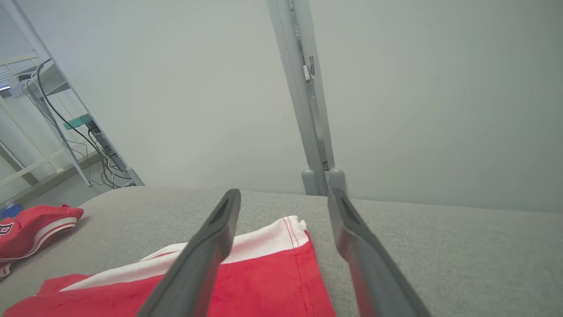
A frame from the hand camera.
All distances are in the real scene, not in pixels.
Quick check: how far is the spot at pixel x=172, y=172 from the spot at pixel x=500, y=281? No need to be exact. 39in.
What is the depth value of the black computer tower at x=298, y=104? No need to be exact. Not in view.
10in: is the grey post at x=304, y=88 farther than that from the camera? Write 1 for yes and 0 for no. 1
